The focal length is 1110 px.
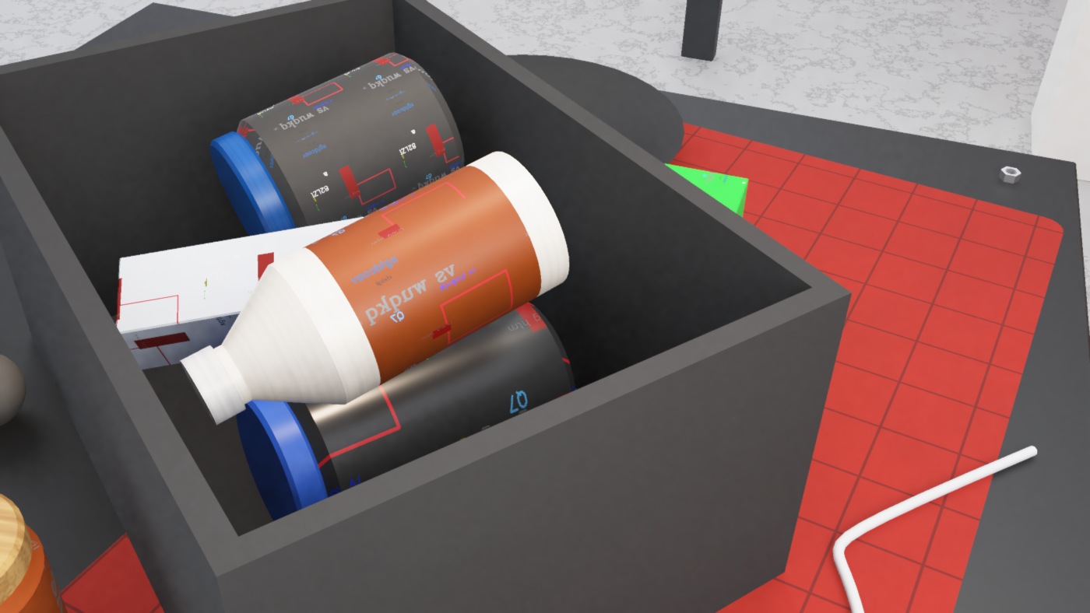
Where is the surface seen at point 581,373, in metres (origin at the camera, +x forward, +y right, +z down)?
(0.628, 0.021, 0.038)

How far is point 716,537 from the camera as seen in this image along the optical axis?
0.482 meters

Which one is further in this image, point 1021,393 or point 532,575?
point 1021,393

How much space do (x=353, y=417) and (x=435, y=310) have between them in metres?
0.078

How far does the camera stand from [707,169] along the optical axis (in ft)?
2.784

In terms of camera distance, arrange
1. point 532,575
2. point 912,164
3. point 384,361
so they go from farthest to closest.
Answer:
point 912,164 > point 384,361 > point 532,575

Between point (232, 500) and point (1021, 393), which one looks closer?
point (232, 500)

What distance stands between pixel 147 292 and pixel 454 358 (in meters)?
0.153

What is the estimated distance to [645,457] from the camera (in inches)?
16.36

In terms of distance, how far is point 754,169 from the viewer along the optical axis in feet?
2.793

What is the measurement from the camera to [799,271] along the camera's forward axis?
1.471 feet

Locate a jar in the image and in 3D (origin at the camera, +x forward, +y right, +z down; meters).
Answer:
(339, 148), at (0.563, -0.104, -0.080)

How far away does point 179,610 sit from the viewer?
447 millimetres

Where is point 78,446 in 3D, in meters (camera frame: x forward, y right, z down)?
(0.597, -0.251, 0.076)

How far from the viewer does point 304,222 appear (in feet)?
1.846

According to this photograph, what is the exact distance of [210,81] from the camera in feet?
2.093

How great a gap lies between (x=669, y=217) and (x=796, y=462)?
0.123m

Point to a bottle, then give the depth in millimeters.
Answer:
(387, 292), 447 millimeters

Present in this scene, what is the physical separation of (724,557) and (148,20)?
80.8cm
